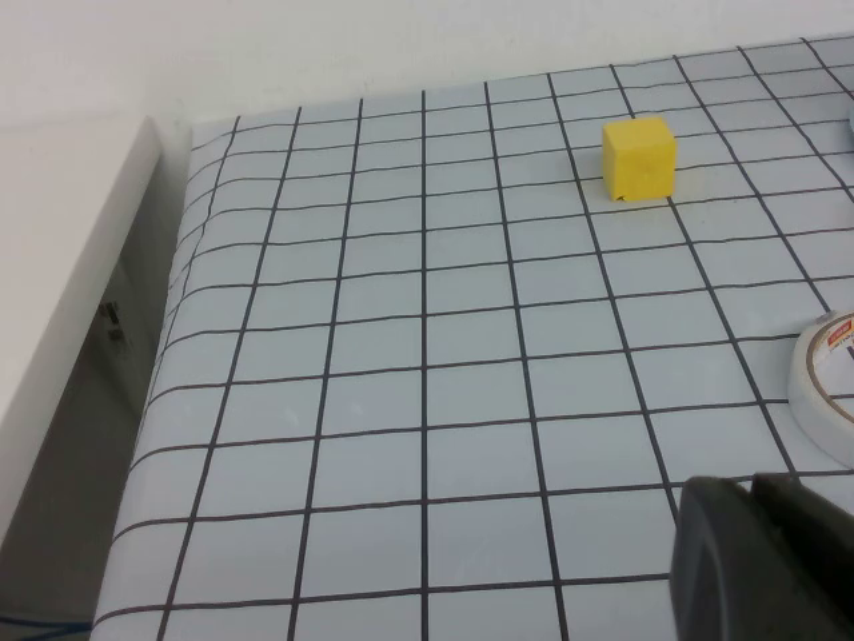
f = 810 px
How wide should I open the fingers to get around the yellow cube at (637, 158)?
Best guess: 1.6 inches.
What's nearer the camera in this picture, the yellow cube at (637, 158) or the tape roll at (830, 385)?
The tape roll is nearer.
